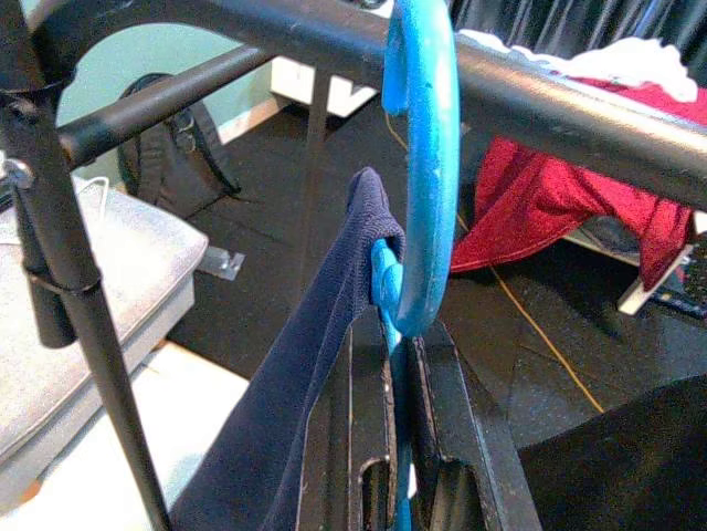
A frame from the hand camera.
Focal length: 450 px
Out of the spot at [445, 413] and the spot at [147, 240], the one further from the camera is the spot at [147, 240].
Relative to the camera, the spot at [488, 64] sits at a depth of 4 inches.
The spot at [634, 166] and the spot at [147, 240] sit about 33 inches from each other.
